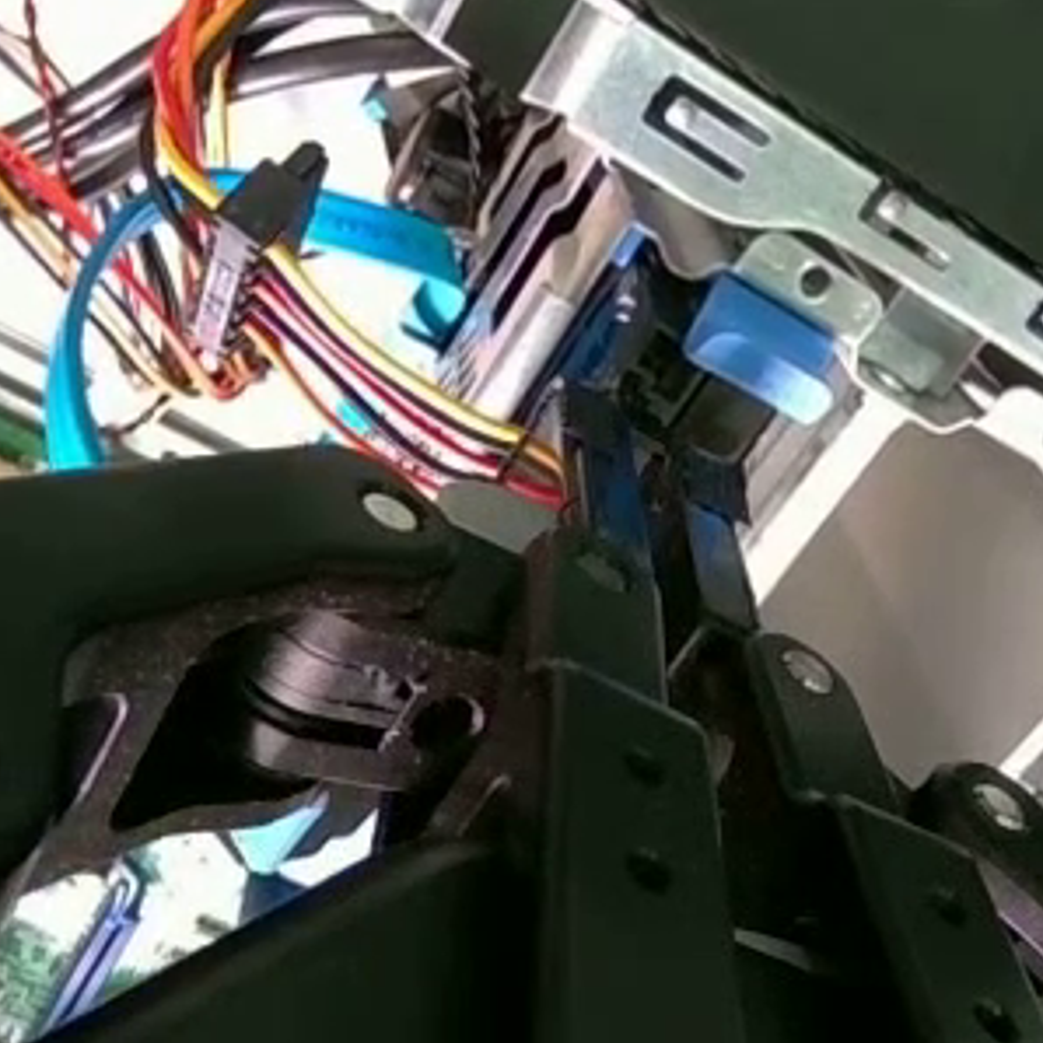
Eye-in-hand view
Query: I need the length of the blue plastic latch at 750,341.
Result: ~1.7cm
